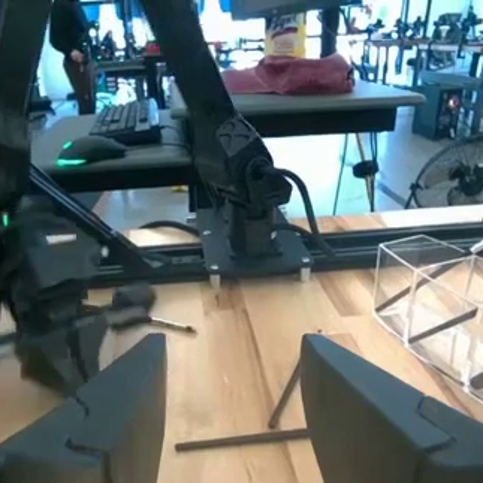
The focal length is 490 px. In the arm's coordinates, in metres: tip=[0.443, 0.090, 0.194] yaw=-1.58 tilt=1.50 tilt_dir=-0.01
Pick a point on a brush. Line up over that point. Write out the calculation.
Brush: at (244, 438)
Where the gripper would land: below the image
Error right in the image ≈ 0.017 m
Error up in the image ≈ 0.182 m
Image right, in the arm's axes = (cos(yaw), sin(yaw)) = (cos(-1.58), sin(-1.58)) = (-0.009, -1.000)
Image up, in the arm's axes = (-sin(yaw), cos(yaw)) = (1.000, -0.009)
Move = error right * image right + error up * image up = 0.017 * (-0.009, -1.000) + 0.182 * (1.000, -0.009) = (0.182, -0.019) m
New position = tip + move = (0.443, 0.090) + (0.182, -0.019) = (0.625, 0.071) m
Length of the move = sqrt(0.182^2 + (-0.019)^2) = 0.183 m
Lined up before moving (within 0.02 m)? 0.183 >= 0.02, so no
